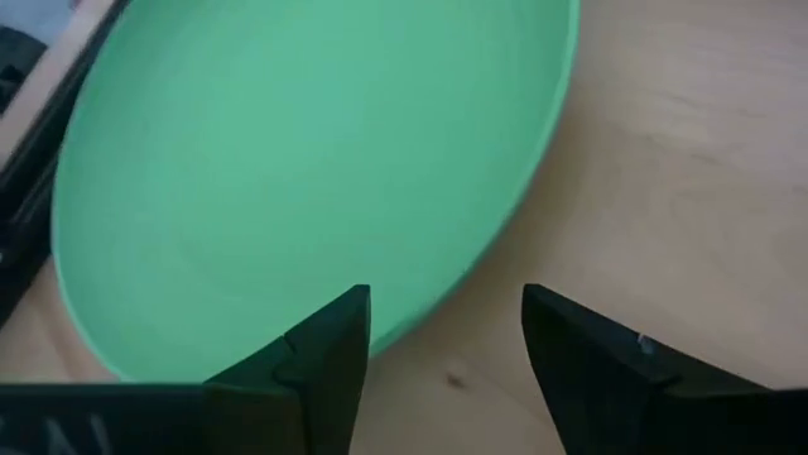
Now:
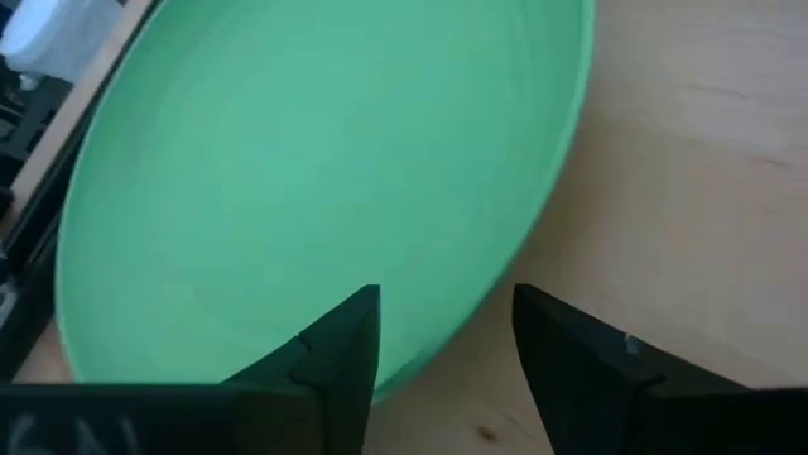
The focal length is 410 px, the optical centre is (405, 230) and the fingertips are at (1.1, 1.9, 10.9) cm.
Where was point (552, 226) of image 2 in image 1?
[529, 211]
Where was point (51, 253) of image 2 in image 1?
[42, 214]
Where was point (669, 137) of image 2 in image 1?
[636, 137]
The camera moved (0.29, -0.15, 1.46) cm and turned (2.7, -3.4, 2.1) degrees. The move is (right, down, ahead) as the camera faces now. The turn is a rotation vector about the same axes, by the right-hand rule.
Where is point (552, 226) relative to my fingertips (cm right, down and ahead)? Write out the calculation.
Match in image 1: (529, 211)
Lens distortion: small
Corrected for the turn = (529, 211) rotated by (-2.7, 3.4, -2.1) degrees = (555, 225)
Shift in x = 555 - 552 = 3 px, too small to triangulate
Depth ≈ 10.7 cm
Right of the camera = (x - centre x) * depth / focal length = (552 - 405) * 10.7 / 410 = 3.8 cm
Down from the camera = (y - centre y) * depth / focal length = (226 - 230) * 10.7 / 410 = -0.1 cm
From the fingertips = (right, down, depth) - fingertips = (3.8, -0.1, 10.7) - (1.1, 1.9, 10.9) = (2.7, -2.0, -0.2) cm
Would the fingertips close on that exact spot? no
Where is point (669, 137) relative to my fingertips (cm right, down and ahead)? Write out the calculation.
Match in image 1: (636, 137)
Lens distortion: small
Corrected for the turn = (636, 137) rotated by (-2.7, 3.4, -2.1) degrees = (663, 145)
Shift in y = 145 - 137 = 8 px, too small to triangulate
Depth ≈ 9.9 cm
Right of the camera ≈ 6.5 cm
Down from the camera ≈ -2.3 cm
From the fingertips = (right, down, depth) - fingertips = (6.5, -2.3, 9.9) - (1.1, 1.9, 10.9) = (5.4, -4.2, -1.0) cm
Would the fingertips close on that exact spot? no
